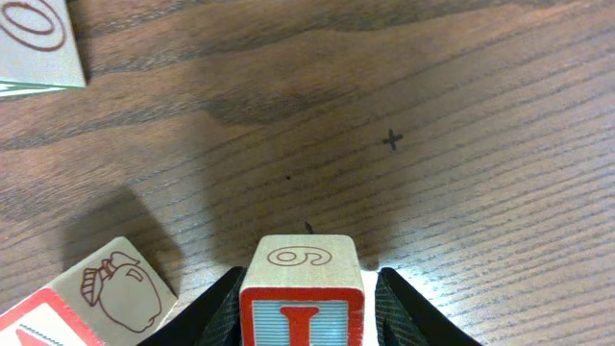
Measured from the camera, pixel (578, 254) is 10.1 cm away.
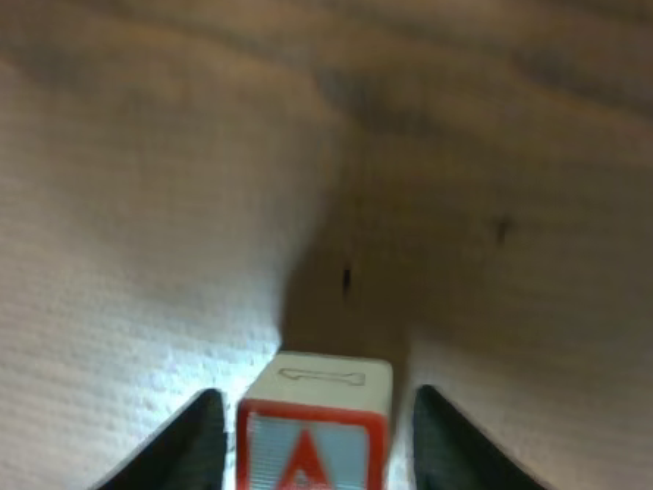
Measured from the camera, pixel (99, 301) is 12.6 cm away.
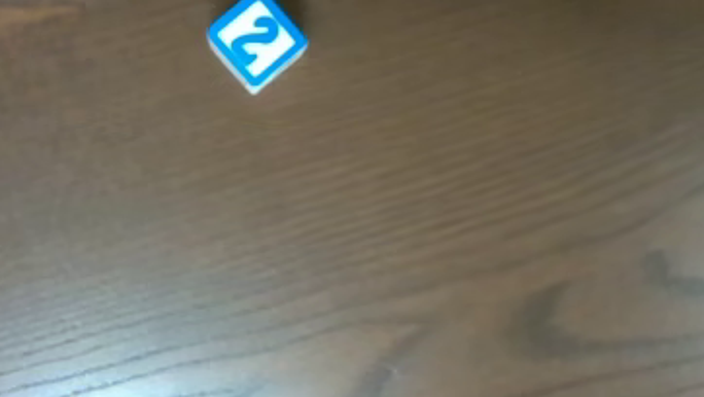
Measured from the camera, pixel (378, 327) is 30.3 cm away.
